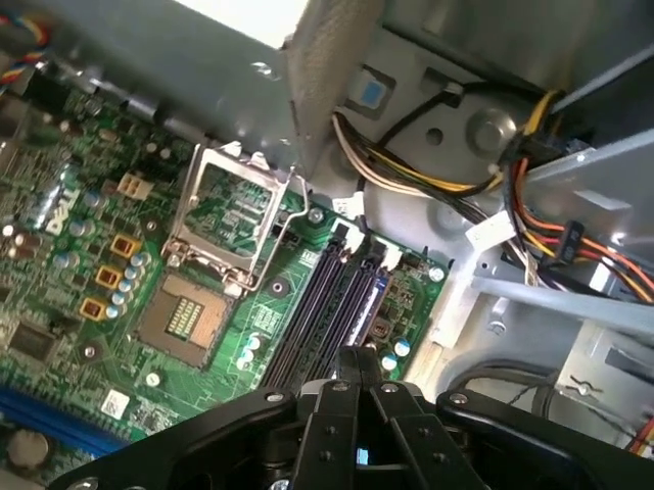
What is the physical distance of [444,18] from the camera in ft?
0.663

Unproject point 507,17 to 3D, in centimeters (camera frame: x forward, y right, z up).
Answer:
(17.6, 7.9, 10.2)

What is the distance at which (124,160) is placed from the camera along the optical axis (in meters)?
0.215

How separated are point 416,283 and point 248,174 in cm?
10.5

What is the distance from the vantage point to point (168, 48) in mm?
106

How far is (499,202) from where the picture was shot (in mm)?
223

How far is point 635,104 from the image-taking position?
12.7 cm

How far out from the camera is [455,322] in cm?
22.5

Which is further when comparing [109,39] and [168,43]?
[109,39]

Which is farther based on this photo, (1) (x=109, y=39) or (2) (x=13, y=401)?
(2) (x=13, y=401)

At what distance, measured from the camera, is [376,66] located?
0.227 metres

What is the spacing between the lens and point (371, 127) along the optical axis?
227 millimetres

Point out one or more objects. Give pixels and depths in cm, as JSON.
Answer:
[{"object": "processor socket", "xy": [189, 317], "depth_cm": 21.6}, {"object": "ram", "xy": [368, 296], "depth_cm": 21.0}]

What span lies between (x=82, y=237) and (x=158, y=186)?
0.162 ft

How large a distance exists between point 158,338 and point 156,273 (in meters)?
0.035

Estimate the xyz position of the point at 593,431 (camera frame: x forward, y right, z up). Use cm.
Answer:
(23.5, 15.6, -10.7)

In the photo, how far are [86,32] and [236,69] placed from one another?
70mm

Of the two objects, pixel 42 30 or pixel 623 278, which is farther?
pixel 623 278
